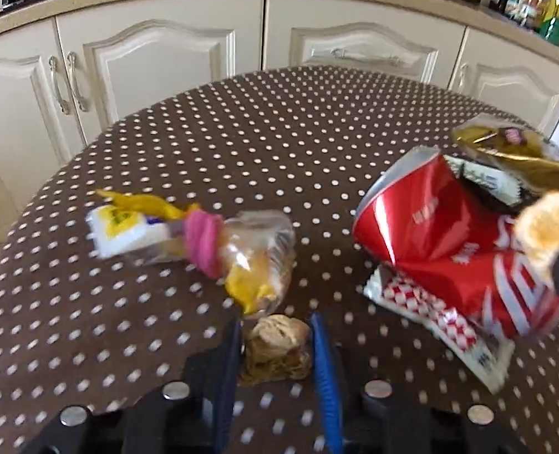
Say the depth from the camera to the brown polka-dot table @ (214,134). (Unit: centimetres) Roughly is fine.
About 24cm from the camera.
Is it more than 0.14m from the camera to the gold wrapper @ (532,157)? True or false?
True
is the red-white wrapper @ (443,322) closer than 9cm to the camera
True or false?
False
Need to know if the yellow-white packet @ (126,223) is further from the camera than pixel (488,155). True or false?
False
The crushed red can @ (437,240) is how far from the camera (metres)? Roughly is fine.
It's about 0.13m away.
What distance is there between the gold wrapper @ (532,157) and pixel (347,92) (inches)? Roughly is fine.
Close to 7in.
